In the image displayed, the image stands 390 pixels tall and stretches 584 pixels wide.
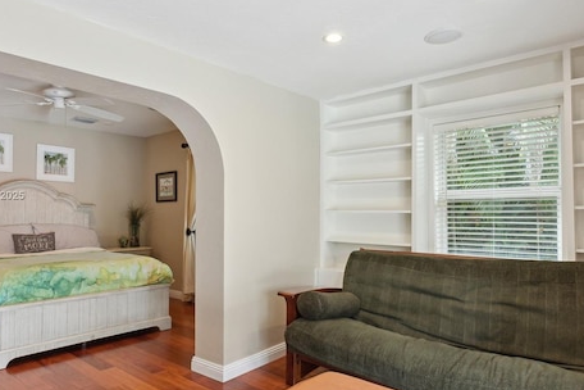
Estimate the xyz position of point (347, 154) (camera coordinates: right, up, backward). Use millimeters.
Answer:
(538, 395, -3994)

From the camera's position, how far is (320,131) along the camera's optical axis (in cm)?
410

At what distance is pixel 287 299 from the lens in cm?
288

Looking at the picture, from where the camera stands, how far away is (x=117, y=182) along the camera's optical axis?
6057 millimetres

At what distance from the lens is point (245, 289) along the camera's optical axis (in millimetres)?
3199

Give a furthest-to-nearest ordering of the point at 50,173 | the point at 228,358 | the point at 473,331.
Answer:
the point at 50,173 > the point at 228,358 > the point at 473,331

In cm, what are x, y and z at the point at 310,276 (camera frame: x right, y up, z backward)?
(17, -78, -391)

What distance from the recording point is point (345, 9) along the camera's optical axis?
90.1 inches

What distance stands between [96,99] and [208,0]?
280 centimetres

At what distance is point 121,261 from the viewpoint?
4048 millimetres

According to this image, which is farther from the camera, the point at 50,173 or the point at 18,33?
the point at 50,173

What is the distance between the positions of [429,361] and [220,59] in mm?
2382

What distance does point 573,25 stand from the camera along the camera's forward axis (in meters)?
2.56

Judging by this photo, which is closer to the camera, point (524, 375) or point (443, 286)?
point (524, 375)

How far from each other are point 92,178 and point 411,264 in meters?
4.79

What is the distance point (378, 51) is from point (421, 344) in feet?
6.42

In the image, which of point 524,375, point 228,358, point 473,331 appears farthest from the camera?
point 228,358

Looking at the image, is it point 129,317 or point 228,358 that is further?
point 129,317

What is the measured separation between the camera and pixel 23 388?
2760 millimetres

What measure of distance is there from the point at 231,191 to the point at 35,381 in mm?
2010

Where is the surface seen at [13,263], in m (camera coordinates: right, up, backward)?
(-2.66, -0.65, -3.71)

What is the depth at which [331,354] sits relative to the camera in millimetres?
2467

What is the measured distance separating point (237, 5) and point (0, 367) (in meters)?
3.28
